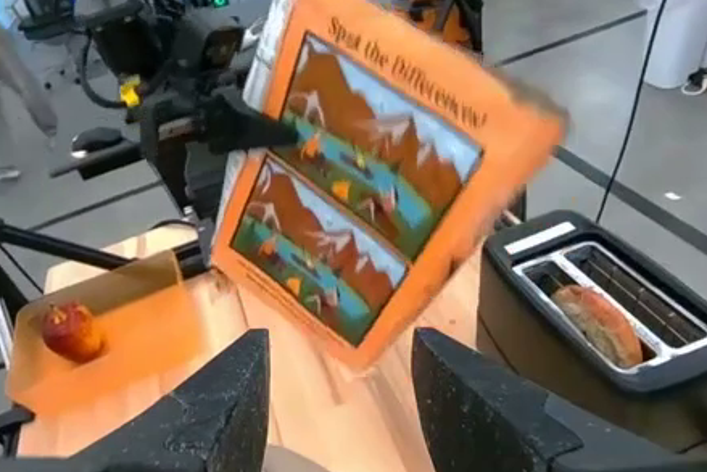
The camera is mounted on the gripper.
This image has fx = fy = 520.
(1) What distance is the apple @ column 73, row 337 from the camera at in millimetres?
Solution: 724 mm
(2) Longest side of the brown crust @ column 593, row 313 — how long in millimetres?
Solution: 82 mm
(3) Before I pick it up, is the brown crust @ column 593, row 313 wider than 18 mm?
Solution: yes
